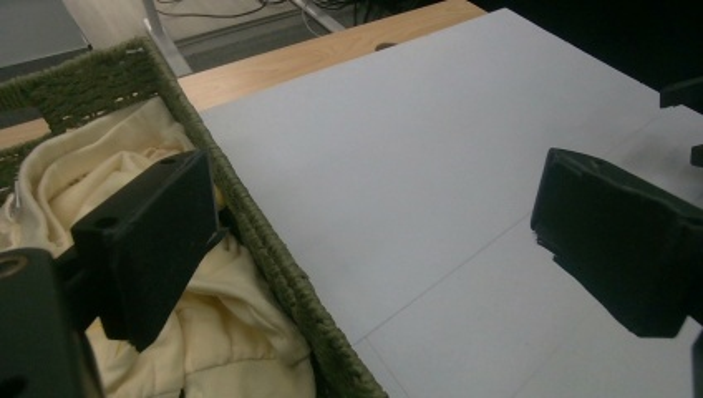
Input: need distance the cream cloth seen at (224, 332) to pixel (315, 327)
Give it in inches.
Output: Roughly 4.2in
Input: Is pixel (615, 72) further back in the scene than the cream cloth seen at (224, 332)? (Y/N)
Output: Y
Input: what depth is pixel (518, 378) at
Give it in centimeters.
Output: Roughly 25.5cm
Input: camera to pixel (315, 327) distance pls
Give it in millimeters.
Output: Roughly 157mm
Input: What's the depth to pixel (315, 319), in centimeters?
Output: Roughly 15.2cm
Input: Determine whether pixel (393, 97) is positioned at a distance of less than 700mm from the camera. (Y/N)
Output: Y
